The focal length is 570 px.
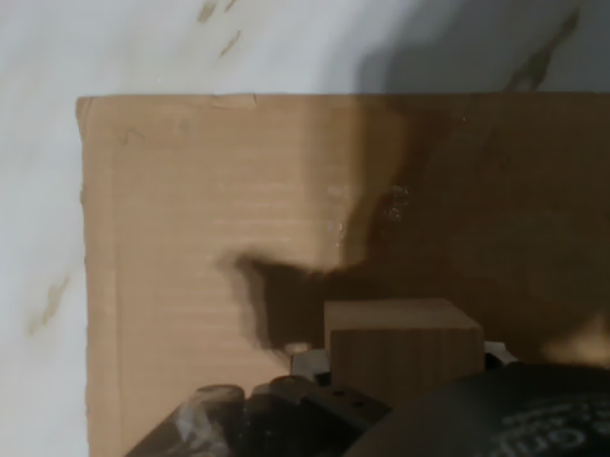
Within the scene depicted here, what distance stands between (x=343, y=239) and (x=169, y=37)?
116 mm

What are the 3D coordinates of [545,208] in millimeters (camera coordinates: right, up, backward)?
(105, 9, -252)

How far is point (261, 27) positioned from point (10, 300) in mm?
165

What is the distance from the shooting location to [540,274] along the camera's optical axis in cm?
25.4

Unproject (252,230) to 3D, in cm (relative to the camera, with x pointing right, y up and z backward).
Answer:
(-2.3, -0.1, -25.3)

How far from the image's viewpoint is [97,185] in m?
0.252

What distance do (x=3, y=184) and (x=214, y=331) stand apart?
0.373 ft

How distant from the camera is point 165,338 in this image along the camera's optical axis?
25.6cm

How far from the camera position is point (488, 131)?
9.85 inches

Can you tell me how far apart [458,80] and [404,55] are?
0.084ft

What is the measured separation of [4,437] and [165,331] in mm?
91

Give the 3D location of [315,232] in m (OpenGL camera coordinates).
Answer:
(0.005, -0.002, -0.253)

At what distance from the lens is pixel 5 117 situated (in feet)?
0.824

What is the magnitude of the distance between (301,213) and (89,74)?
0.362 ft

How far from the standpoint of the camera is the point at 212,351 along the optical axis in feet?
0.840

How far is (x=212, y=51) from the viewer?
250mm

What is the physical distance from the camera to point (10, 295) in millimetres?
258

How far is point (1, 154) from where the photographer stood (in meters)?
0.252
